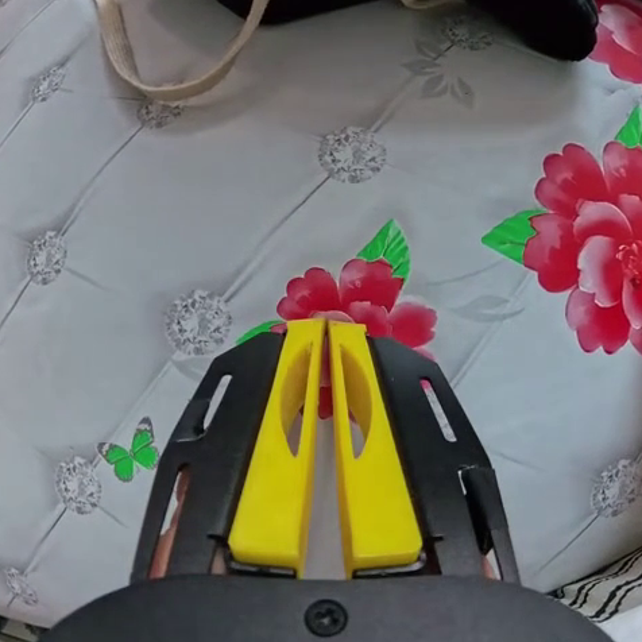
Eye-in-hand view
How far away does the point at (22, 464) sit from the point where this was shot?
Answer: 160 mm
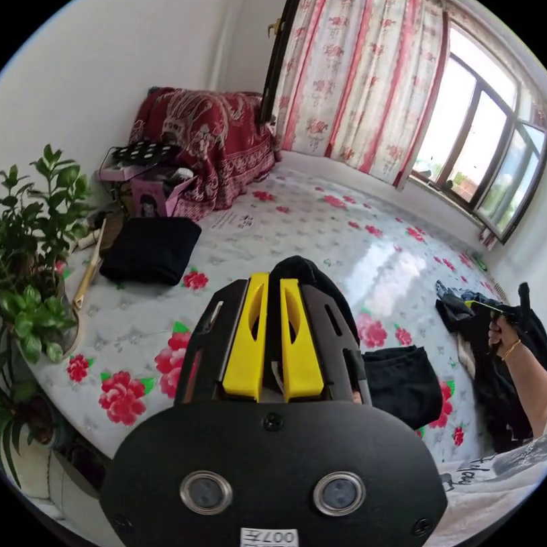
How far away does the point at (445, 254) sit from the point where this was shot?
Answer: 1046 mm
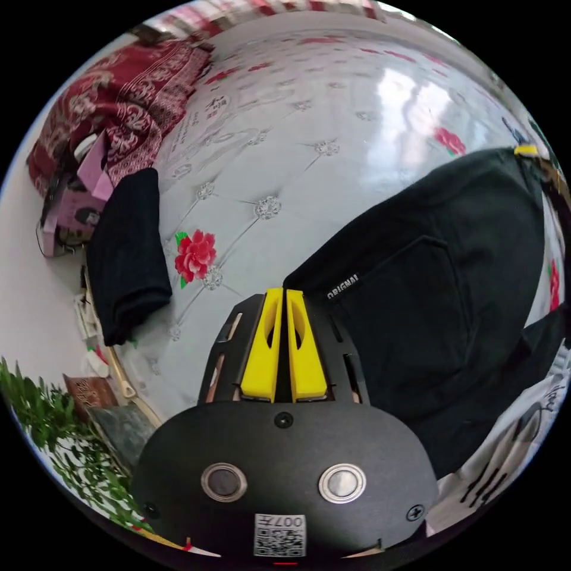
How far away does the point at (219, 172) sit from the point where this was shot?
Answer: 186 mm
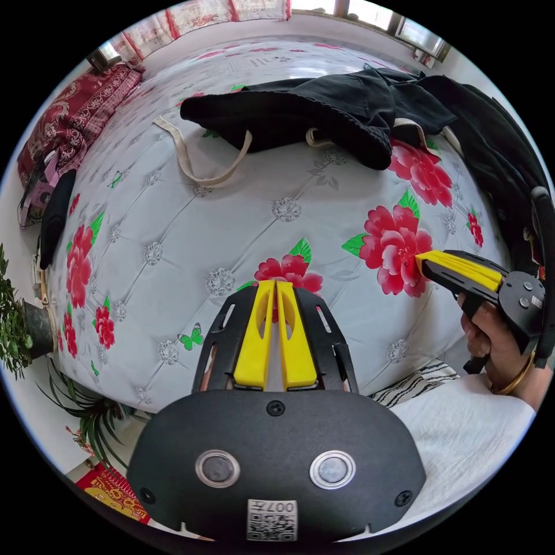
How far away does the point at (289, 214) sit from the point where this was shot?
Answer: 160 mm
